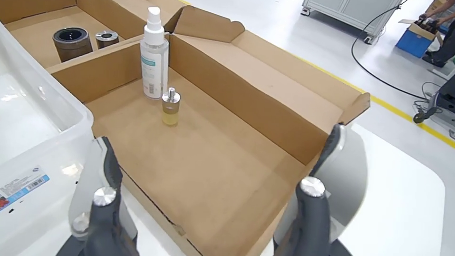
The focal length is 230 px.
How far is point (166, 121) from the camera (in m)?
0.354
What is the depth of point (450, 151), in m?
1.422
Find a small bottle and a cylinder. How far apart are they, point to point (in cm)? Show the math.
Small bottle: at (171, 99), depth ≈ 32.6 cm
Cylinder: at (72, 41), depth ≈ 34.1 cm
Offset in the image plane ≈ 18.1 cm
Depth offset = 34.1 − 32.6 = 1.5 cm
Total distance = √(offset in the image plane² + depth offset²) = √(18.1² + 1.5²) = 18.2 cm
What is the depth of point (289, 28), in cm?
236.1
